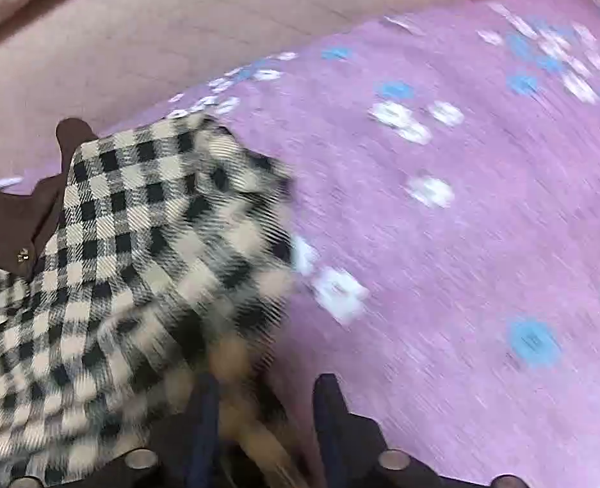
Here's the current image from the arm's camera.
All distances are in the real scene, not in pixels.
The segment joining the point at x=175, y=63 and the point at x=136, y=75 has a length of 0.047 m.
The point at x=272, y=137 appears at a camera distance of 0.239 m.
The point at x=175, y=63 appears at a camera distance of 0.385 m.
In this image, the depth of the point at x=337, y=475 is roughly 0.075 m.
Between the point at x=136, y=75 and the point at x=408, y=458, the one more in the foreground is the point at x=408, y=458.
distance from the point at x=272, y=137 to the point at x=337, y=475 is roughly 0.202 m
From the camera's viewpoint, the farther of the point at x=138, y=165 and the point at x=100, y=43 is the point at x=100, y=43.
